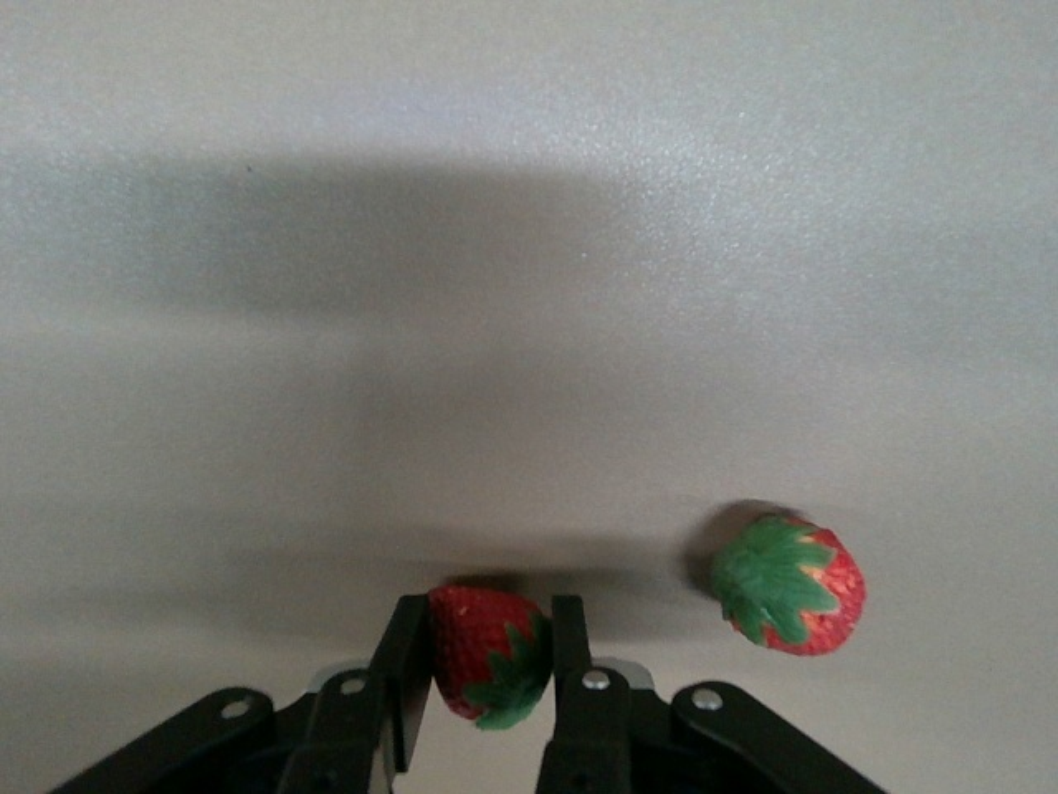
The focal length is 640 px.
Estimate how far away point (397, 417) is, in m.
0.150
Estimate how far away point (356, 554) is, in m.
0.159
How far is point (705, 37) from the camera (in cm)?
12.8
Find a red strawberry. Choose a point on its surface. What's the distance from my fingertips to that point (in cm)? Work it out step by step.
Where the fingertips would meet: pixel (490, 632), depth ≈ 16.4 cm
Red strawberry: pixel (490, 632), depth ≈ 14.2 cm
Ahead = object depth - fingertip depth = 14.2 - 16.4 = -2.2 cm
Right of the fingertips ≈ 0.1 cm
Down from the fingertips ≈ -0.8 cm
Straight-line distance = √(ahead² + right² + down²) = √((-2.2)² + 0.1² + (-0.8)²) = 2.3 cm
